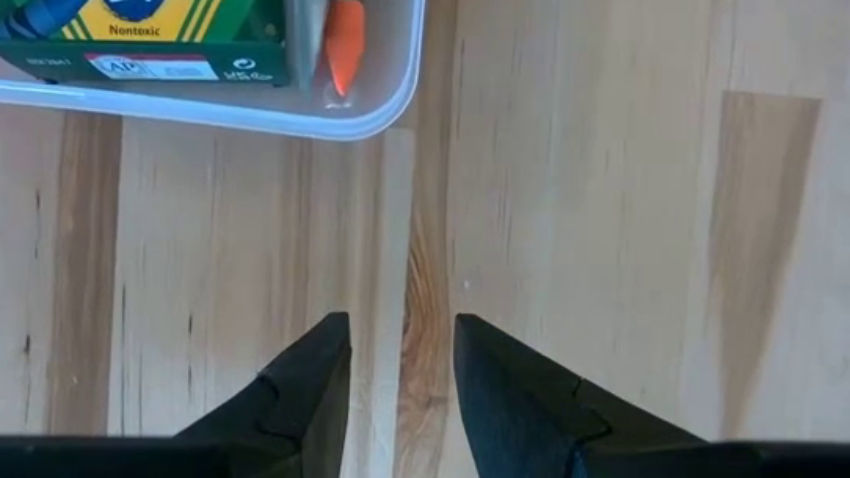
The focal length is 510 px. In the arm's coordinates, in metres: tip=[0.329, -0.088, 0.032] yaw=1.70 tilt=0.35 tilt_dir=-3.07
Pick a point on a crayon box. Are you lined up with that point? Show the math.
Crayon box: pixel (140, 21)
Going straight down, the gripper lands at: (395, 313)
Offset right in the picture ≈ -0.061 m
Offset up in the picture ≈ 0.072 m
Picture right, in the arm's axes = (cos(yaw), sin(yaw)) = (cos(1.70), sin(1.70)) = (-0.129, 0.992)
Picture up, in the arm's axes = (-sin(yaw), cos(yaw)) = (-0.992, -0.129)
Move = offset right · picture right + offset up · picture up = -0.061 · (-0.129, 0.992) + 0.072 · (-0.992, -0.129) = (-0.064, -0.070) m
Target = tip + move = (0.329, -0.088) + (-0.064, -0.070) = (0.265, -0.158) m
Distance to move = √((-0.064)² + (-0.070)²) = 0.095 m
Lined up (within 0.02 m)? 0.095 ≥ 0.02, so no
